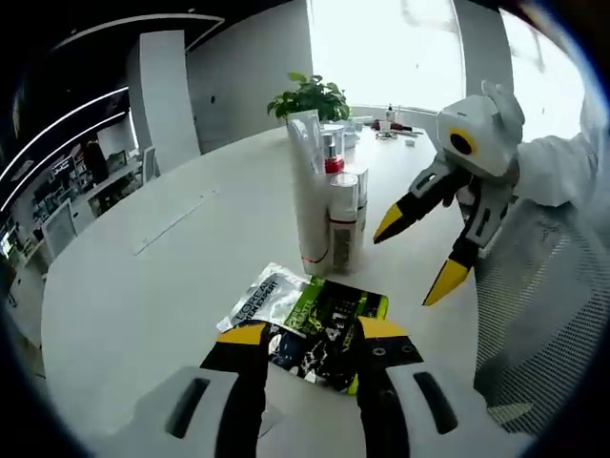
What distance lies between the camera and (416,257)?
262 mm

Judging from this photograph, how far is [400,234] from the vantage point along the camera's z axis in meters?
0.306

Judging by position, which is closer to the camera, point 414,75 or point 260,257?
point 260,257

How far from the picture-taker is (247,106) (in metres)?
2.472

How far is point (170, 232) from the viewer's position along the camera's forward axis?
1.193 feet

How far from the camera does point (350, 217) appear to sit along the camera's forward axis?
0.652 feet

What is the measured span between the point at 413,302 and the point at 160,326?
31.9 cm

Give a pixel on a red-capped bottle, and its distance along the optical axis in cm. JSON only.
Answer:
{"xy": [333, 156], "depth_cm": 21.4}

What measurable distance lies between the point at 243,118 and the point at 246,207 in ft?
9.362

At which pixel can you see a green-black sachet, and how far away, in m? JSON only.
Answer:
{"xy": [335, 320], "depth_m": 0.197}

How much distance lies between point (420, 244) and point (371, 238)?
0.268 ft

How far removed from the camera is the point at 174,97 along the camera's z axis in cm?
189.6

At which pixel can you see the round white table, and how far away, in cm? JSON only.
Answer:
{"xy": [143, 286], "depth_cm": 24.1}

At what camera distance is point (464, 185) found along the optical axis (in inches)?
6.27

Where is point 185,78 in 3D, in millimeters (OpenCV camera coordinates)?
(-1771, -2155, 1879)

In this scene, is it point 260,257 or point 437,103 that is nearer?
point 260,257

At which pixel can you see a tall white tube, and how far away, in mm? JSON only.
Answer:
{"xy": [307, 191], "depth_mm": 177}

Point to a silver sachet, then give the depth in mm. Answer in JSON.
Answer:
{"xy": [259, 298], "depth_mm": 226}

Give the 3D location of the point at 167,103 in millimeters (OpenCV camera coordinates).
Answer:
(-1924, -1705, 1839)

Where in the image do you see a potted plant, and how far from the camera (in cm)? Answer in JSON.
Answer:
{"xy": [310, 96], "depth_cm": 76.9}

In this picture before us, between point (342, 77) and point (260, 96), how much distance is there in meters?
1.167

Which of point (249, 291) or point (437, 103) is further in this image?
point (437, 103)

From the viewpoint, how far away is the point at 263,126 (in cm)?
258.5
